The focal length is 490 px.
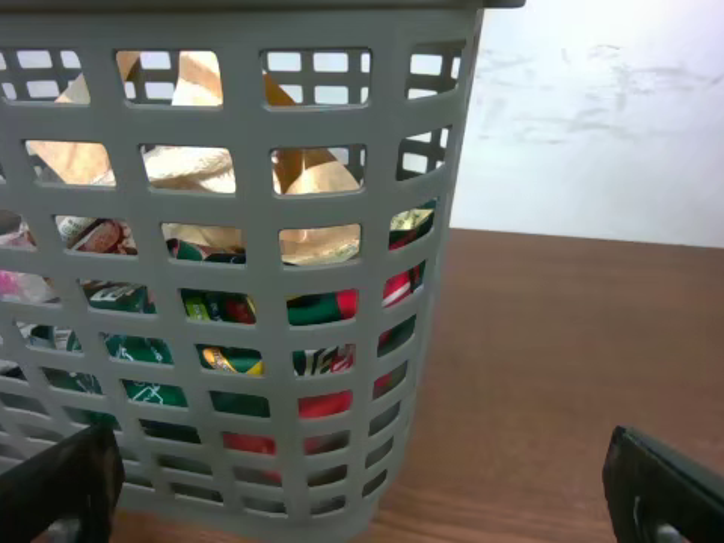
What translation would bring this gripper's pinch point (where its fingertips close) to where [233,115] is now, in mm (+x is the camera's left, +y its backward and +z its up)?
(31, -22, 72)

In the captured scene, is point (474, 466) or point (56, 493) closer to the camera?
point (56, 493)

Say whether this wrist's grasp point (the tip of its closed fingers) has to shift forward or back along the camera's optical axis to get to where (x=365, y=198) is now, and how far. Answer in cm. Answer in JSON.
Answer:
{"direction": "forward", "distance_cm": 3.7}

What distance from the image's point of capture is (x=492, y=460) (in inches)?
11.90

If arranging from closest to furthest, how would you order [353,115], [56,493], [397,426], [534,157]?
[56,493] < [353,115] < [397,426] < [534,157]

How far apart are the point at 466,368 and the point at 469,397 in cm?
3.1

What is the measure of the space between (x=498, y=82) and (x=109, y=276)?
49.0 centimetres

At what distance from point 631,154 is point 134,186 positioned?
0.56 m

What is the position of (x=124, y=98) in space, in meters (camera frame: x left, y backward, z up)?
(0.058, -0.119, 0.042)

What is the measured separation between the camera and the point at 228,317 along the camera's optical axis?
6.34 inches

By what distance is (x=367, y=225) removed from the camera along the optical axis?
0.451 ft

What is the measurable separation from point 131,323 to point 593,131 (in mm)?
529

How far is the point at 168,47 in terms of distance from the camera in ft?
0.36

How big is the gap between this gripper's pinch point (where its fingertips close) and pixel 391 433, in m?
0.12

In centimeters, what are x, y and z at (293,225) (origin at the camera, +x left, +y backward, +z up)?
(1.8, -13.3, 1.2)

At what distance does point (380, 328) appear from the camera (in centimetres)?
16.4

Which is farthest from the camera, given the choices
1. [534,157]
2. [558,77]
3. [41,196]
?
[534,157]

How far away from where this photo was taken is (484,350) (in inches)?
15.77

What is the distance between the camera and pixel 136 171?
0.13 m

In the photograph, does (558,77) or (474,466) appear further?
(558,77)

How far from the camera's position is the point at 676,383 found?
36.3 cm

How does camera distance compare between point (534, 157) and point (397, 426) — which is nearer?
point (397, 426)

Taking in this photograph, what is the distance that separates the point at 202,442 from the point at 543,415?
23.7cm

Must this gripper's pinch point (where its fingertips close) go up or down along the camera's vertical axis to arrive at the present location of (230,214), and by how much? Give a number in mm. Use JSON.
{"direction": "up", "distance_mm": 50}

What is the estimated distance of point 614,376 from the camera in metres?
0.37

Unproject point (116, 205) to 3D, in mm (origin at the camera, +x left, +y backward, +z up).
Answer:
(69, -137, 18)

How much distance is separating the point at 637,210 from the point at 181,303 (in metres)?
0.57
